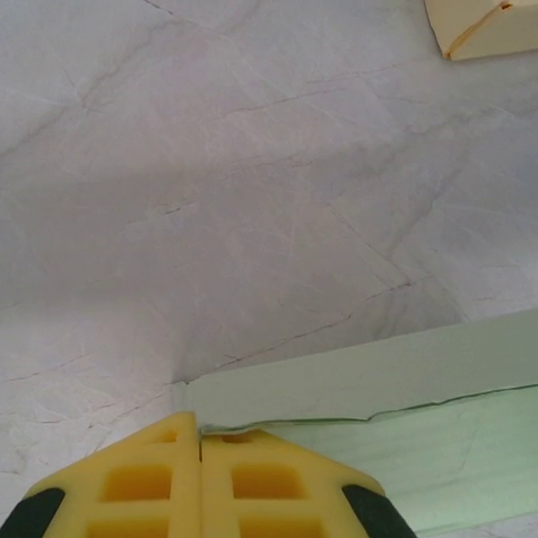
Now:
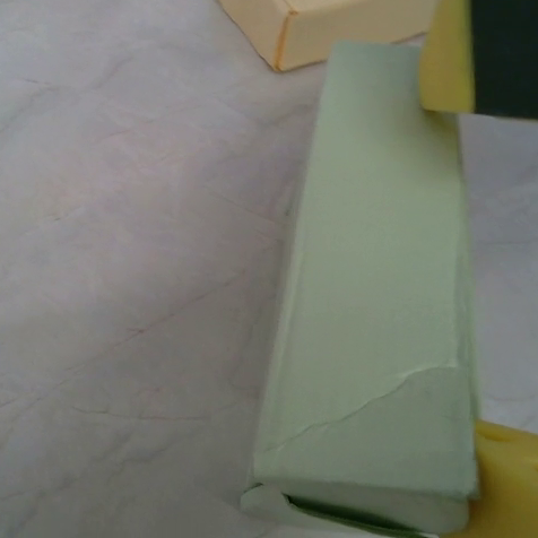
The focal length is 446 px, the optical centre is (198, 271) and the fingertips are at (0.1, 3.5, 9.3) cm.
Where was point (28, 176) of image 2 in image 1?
[140, 148]
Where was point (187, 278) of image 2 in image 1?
[291, 311]
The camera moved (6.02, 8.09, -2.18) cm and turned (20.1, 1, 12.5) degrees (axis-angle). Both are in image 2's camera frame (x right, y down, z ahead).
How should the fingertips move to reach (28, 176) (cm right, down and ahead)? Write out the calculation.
In image 1: (140, 148)
Lens distortion: small
With the camera's turn undone = (140, 148) rotated by (-20.1, -1, -12.5) degrees = (126, 322)
Shift in y = 322 - 176 = 146 px
Pixels from centre = 322 - 271 = 51 px
Depth = (focal length * move down - pixels from centre * move ahead) / shift = (446 * 8.09 - 51 * (-2.18)) / 146 = (3608.14 - (-111.18)) / 146 = 3719.32 / 146 = 25.5 cm
Right of the camera = (x - centre x) * depth / focal length = (28 - 198) * 25.5 / 446 = -9.7 cm
Down from the camera = (y - centre y) * depth / focal length = (176 - 271) * 25.5 / 446 = -5.4 cm
From the fingertips = (right, down, depth) - fingertips = (-9.7, -5.4, 25.5) - (0.1, 3.5, 9.3) = (-9.8, -8.9, 16.2) cm
Is that point where the fingertips would close? no
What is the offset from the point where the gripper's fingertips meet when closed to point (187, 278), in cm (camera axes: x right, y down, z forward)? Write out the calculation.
In image 1: (291, 311)
Lens distortion: small
With the camera's turn undone = (291, 311) rotated by (-20.1, -1, -12.5) degrees = (316, 456)
Shift in y = 456 - 278 = 178 px
Pixels from centre = 456 - 271 = 185 px
Depth = (focal length * move down - pixels from centre * move ahead) / shift = (446 * 8.09 - 185 * (-2.18)) / 178 = (3608.14 - (-403.3)) / 178 = 4011.44 / 178 = 22.5 cm
Right of the camera = (x - centre x) * depth / focal length = (187 - 198) * 22.5 / 446 = -0.6 cm
Down from the camera = (y - centre y) * depth / focal length = (278 - 271) * 22.5 / 446 = 0.4 cm
From the fingertips = (right, down, depth) - fingertips = (-0.6, 0.4, 22.5) - (0.1, 3.5, 9.3) = (-0.7, -3.1, 13.2) cm
Is that point where the fingertips would close? no
